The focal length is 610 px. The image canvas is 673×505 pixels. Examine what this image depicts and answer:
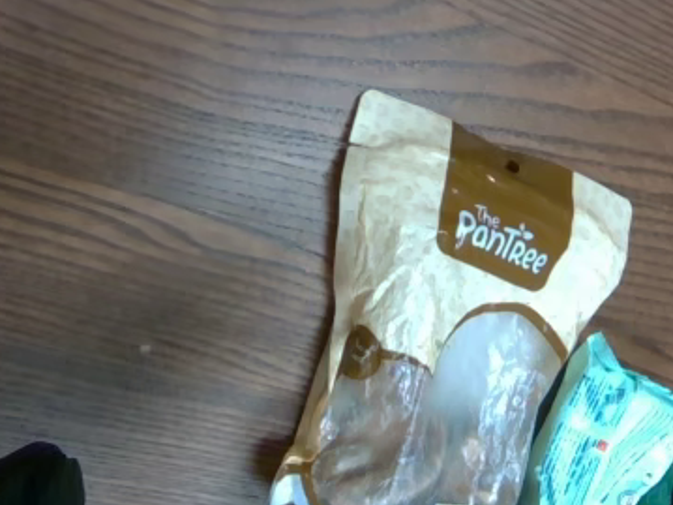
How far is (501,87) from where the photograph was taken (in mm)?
286

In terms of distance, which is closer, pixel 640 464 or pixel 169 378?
pixel 169 378

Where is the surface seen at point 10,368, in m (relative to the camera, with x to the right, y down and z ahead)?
(-0.130, 0.047, 0.249)

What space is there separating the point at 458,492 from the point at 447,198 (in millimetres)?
130

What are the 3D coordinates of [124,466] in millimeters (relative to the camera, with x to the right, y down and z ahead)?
(-91, 92, 264)

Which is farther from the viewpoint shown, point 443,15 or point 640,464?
point 640,464

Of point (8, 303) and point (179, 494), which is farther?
point (179, 494)

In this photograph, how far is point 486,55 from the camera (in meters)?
0.283

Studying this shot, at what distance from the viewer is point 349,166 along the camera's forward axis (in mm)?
259

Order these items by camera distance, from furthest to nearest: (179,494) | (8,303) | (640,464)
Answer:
1. (640,464)
2. (179,494)
3. (8,303)

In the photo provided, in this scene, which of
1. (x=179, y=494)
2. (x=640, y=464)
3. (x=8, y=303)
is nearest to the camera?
(x=8, y=303)

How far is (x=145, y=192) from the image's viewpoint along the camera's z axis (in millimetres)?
253

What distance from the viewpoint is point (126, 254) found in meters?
0.254

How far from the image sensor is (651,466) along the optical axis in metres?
0.296

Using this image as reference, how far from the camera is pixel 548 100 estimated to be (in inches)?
11.53

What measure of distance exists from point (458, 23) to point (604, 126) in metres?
0.094

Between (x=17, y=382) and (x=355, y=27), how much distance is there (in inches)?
8.01

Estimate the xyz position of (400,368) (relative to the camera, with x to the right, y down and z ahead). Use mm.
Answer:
(26, 48, 249)

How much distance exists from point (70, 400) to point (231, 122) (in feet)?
0.436

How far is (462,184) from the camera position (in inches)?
10.31

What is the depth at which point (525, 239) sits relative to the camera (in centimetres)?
26.9

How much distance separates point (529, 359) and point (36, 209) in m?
0.224

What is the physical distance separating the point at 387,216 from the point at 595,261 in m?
0.113
